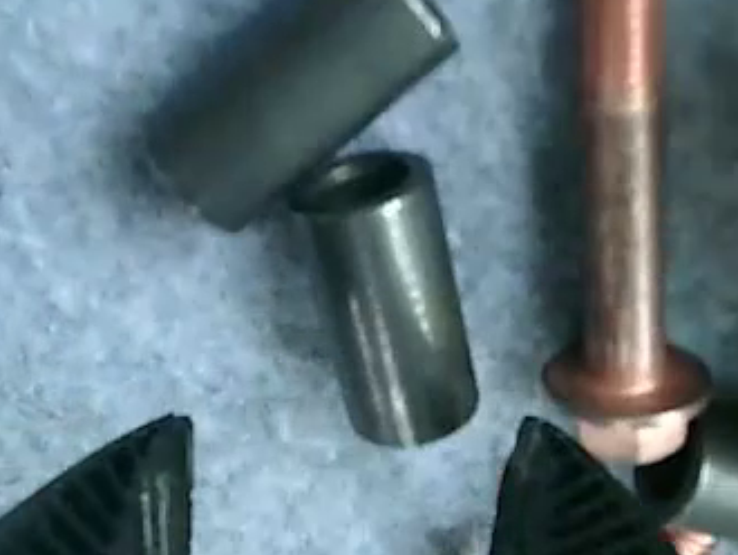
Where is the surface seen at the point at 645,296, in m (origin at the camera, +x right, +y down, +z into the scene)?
(0.033, 0.002, 0.126)

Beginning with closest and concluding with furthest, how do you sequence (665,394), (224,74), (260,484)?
(224,74), (665,394), (260,484)

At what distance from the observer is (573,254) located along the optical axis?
0.440ft

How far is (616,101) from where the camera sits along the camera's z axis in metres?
0.115

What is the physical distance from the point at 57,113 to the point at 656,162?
7.2cm

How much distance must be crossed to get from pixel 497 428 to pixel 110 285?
5.9 centimetres

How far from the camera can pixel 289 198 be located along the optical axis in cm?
12.0

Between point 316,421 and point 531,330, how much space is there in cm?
3.3

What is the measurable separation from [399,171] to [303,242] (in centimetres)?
1.4

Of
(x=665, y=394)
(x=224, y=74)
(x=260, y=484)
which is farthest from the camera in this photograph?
(x=260, y=484)

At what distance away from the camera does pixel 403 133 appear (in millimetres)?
125

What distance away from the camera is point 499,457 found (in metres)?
0.150

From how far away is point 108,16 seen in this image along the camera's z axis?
11.6 centimetres

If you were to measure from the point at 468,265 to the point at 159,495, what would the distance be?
0.164 feet

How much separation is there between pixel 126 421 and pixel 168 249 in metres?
0.030

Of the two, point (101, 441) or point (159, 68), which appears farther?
point (101, 441)

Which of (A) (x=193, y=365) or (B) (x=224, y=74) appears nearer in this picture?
(B) (x=224, y=74)

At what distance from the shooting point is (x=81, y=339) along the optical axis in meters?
0.137

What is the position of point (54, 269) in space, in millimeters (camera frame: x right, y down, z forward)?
(-42, -1, 132)

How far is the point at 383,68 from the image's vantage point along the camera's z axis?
0.105 meters

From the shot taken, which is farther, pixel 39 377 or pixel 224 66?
pixel 39 377

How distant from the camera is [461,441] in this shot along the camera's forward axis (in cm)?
14.8

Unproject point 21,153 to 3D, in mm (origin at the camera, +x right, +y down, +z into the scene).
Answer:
(-44, -16, 124)
